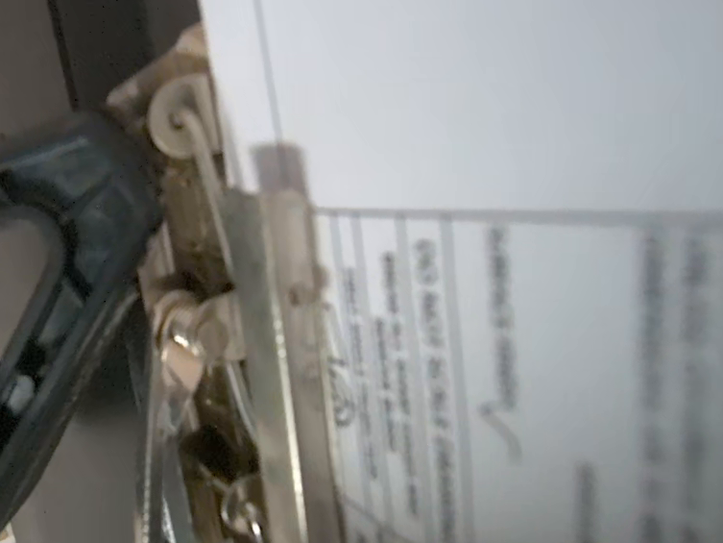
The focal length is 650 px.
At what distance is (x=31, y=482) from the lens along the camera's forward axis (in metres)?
0.087

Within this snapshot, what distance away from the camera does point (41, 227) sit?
0.226 ft

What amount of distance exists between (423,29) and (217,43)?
0.082ft

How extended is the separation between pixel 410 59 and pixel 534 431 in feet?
0.093

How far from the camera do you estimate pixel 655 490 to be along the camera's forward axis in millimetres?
52

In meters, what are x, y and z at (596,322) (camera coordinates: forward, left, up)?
(0.051, -0.015, -0.004)

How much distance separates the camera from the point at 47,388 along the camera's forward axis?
0.244ft

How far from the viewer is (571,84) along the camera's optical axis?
1.87 inches

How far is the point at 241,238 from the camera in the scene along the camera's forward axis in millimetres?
69

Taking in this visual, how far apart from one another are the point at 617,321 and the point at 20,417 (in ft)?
0.218

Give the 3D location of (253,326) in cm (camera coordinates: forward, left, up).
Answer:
(7.1, 1.2, -0.6)

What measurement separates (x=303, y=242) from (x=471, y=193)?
0.020m

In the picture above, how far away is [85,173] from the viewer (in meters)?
0.067

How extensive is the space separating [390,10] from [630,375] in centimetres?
3.0

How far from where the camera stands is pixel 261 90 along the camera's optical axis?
0.215ft

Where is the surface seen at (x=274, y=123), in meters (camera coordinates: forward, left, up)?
(0.065, 0.009, 0.013)

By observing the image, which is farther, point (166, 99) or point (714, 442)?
point (166, 99)

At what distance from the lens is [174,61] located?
71mm
